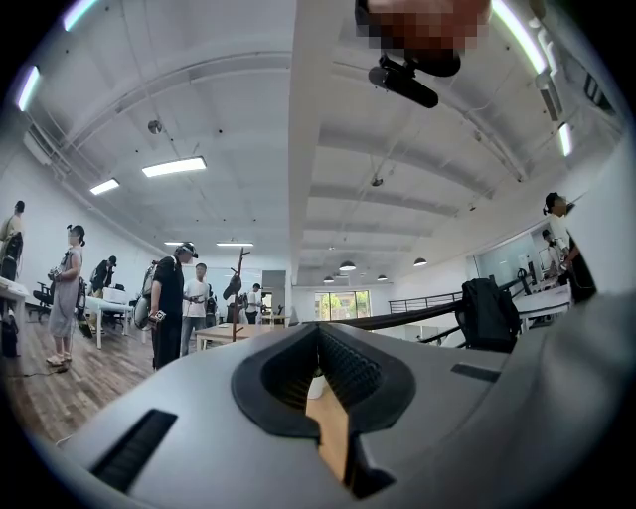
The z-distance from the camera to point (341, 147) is 205.0 centimeters.
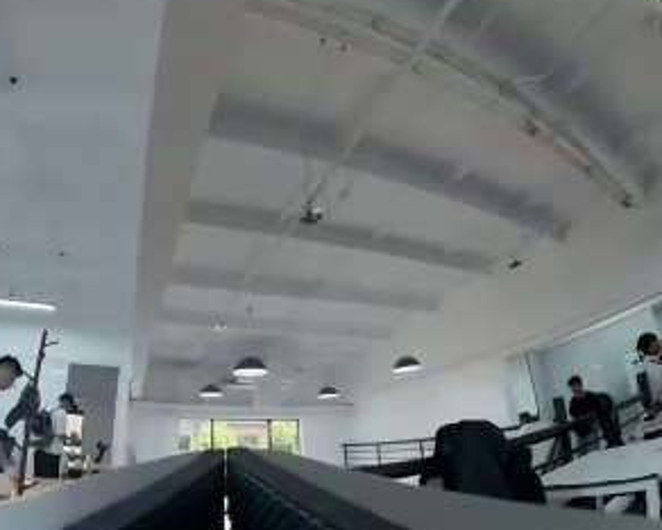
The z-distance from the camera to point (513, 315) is 592.9 centimeters.
